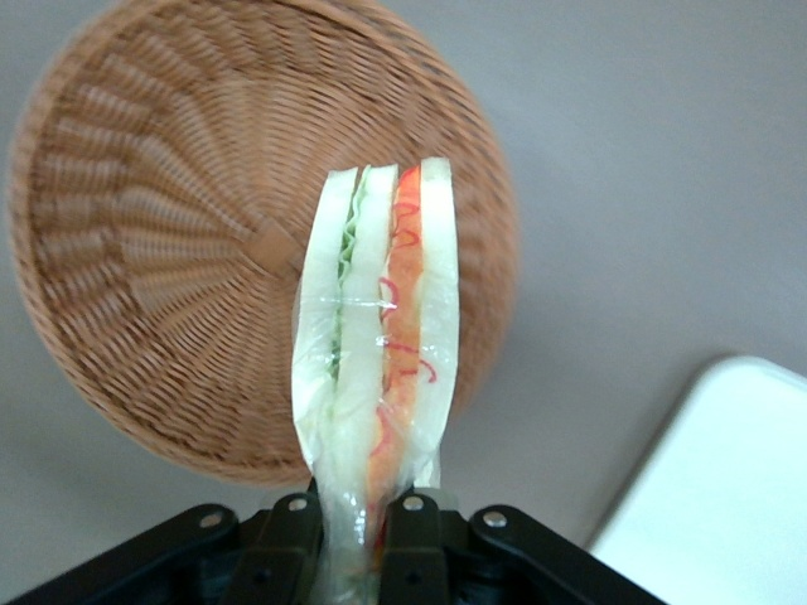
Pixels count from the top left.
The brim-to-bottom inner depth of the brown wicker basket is 5 centimeters.
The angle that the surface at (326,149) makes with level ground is 1 degree.
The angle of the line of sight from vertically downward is 13 degrees.
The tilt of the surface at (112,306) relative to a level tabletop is 59 degrees.
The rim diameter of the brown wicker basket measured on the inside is 28 centimeters.
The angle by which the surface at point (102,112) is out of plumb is 32 degrees.
